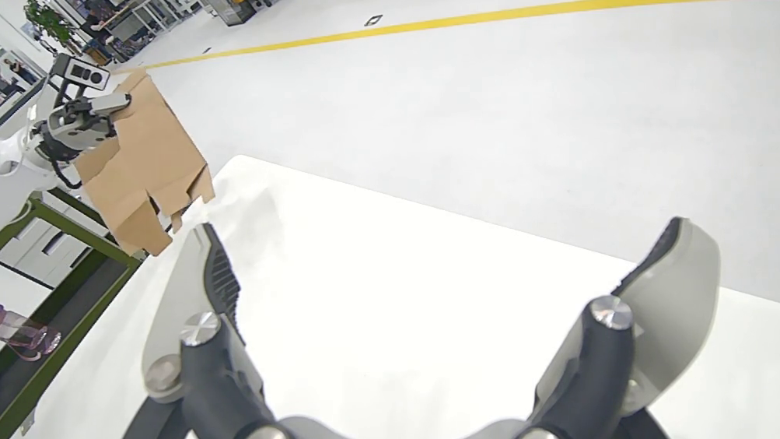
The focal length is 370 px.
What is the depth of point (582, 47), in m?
1.52
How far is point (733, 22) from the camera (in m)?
1.25
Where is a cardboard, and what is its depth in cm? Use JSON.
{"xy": [147, 172], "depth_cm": 50.0}
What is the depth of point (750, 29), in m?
1.21
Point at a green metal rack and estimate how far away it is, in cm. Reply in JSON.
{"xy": [61, 311], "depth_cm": 102.7}
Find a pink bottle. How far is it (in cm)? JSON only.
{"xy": [33, 340], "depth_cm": 85.4}
